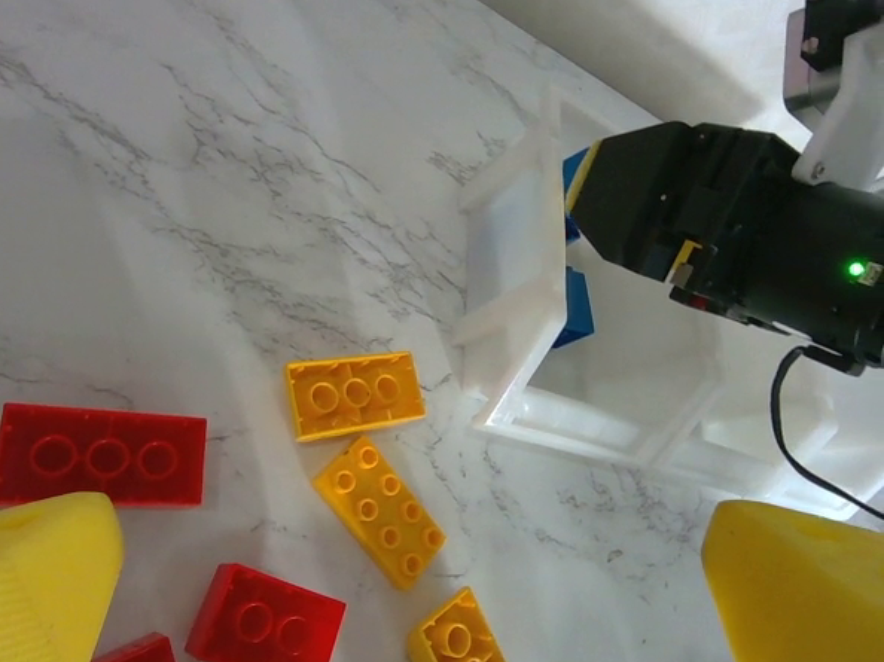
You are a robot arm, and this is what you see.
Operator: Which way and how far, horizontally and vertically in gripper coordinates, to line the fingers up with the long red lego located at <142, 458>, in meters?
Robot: left by 0.094 m, then down by 0.061 m
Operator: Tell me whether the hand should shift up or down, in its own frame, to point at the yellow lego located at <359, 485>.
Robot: down
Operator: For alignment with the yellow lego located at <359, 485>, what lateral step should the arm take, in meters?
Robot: left by 0.023 m
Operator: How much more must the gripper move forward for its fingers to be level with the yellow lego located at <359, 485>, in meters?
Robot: approximately 0.123 m
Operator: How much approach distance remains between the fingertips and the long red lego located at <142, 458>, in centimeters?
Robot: approximately 8.6 cm
